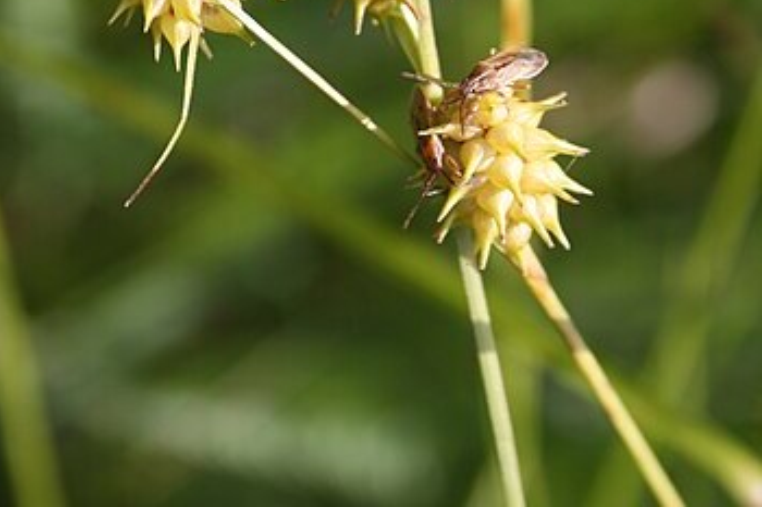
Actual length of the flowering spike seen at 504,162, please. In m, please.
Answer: approximately 0.011 metres
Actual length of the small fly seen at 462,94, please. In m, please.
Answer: approximately 0.012 metres
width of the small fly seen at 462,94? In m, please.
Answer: approximately 0.003 metres
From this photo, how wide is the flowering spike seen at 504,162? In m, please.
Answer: approximately 0.008 metres
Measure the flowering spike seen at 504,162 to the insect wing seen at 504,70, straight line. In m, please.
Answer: approximately 0.006 metres
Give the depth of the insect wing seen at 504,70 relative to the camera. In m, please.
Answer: approximately 0.157 metres
